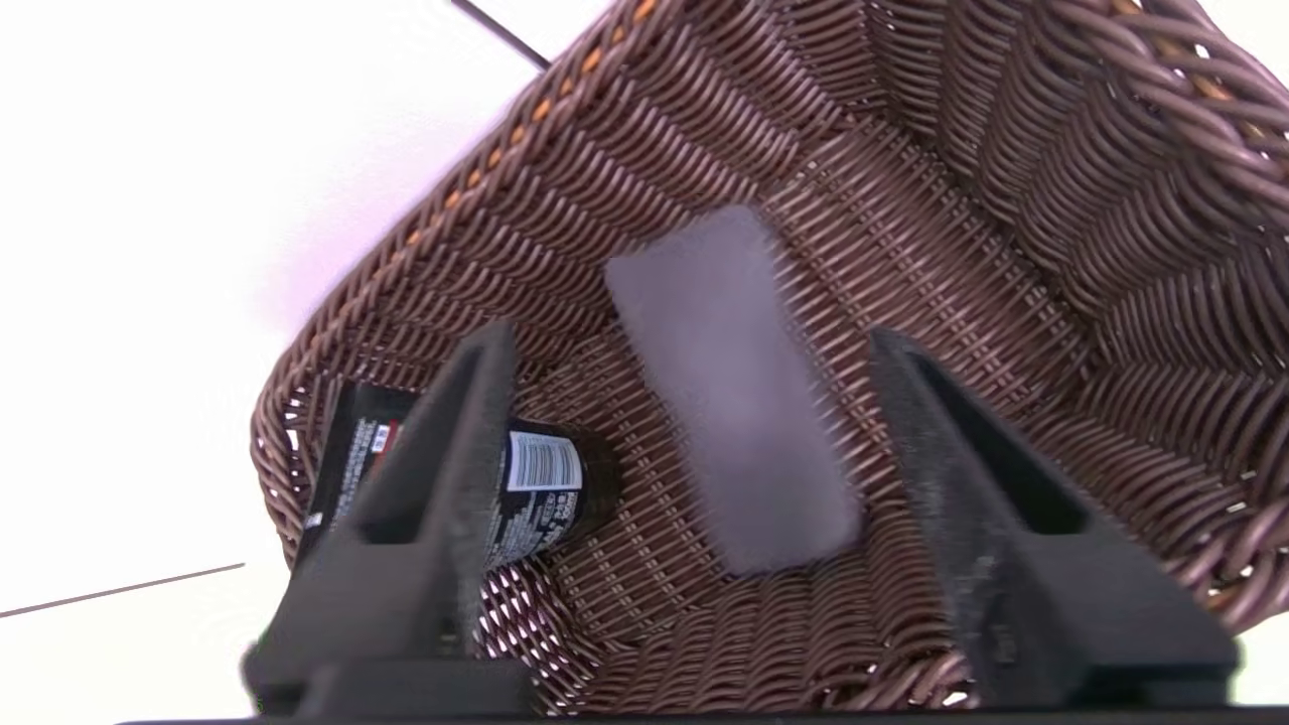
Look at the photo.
Query: What's the camera's distance to the grey rolled cloth at [734, 392]? No need to be exact.
Result: 26 cm
Query: How wide must the gripper open to fit around the grey rolled cloth at [734, 392]? No need to be exact.
Result: 6 cm
Query: Based on this photo, what's the distance between the grey rolled cloth at [734, 392] and the black squeeze tube at [539, 483]? No need to be exact.
Result: 8 cm
Query: Work out how far the black squeeze tube at [539, 483] is from the camera's viewpoint. No need to be exact.
Result: 23 cm
Query: Check the length of the grey rolled cloth at [734, 392]. No need to be exact.
Result: 14 cm
